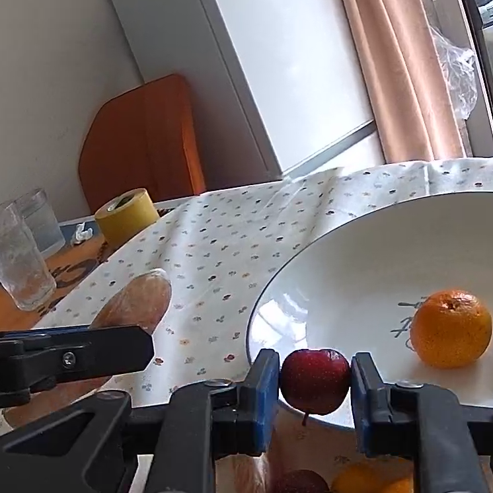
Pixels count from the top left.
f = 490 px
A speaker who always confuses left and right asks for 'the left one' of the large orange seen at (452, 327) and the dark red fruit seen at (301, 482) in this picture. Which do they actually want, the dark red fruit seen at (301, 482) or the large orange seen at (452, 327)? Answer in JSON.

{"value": "the large orange"}

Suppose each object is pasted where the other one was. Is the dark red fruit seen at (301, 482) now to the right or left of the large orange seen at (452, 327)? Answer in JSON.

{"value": "right"}

